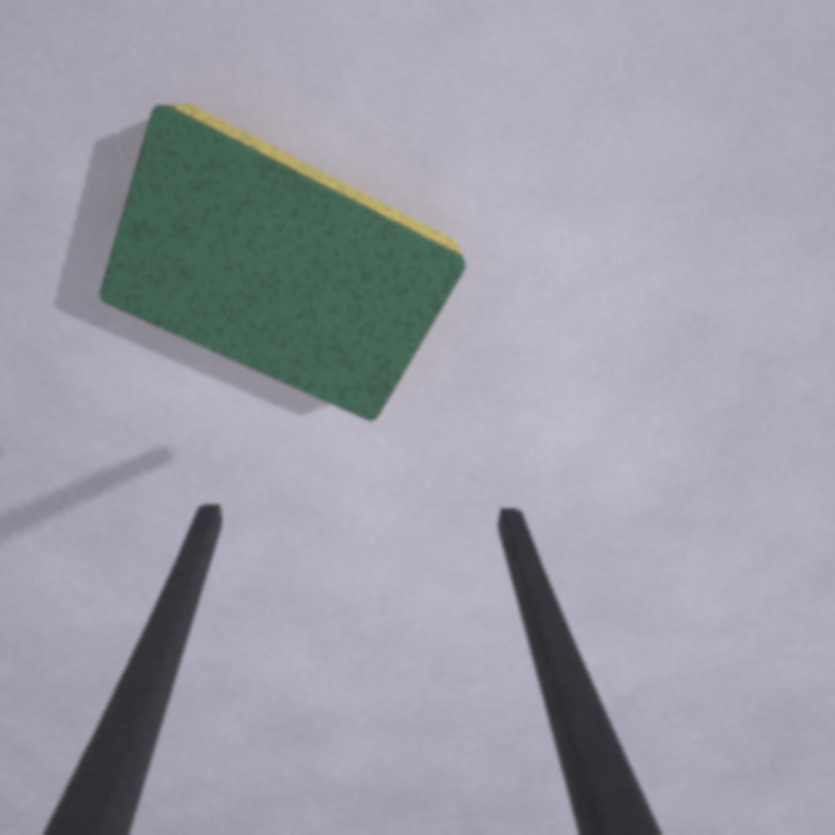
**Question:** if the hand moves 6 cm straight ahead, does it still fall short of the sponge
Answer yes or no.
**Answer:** yes

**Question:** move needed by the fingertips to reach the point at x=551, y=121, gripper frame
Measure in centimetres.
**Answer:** right by 6.1 cm, then up by 7.3 cm, then forward by 10.2 cm

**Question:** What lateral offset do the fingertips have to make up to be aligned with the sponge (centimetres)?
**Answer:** left by 2.8 cm

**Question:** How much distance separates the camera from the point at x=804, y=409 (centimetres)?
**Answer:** 22.6 cm

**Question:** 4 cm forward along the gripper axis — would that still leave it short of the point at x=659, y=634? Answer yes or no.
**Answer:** yes

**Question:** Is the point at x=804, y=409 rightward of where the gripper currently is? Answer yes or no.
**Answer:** yes

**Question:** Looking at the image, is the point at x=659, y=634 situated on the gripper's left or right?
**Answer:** right

